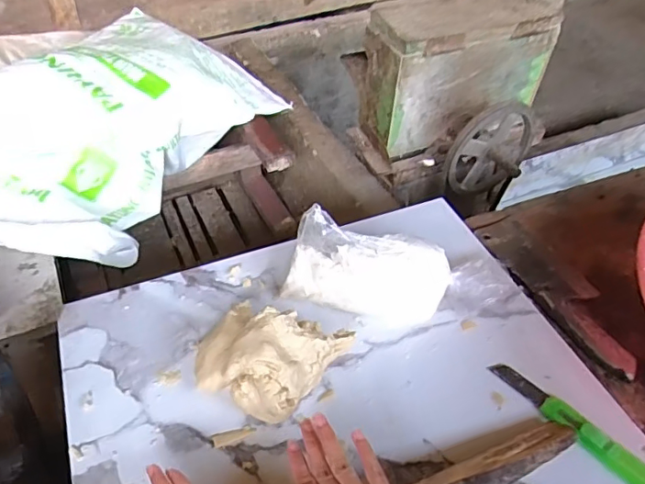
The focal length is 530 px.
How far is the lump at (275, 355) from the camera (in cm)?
50.4
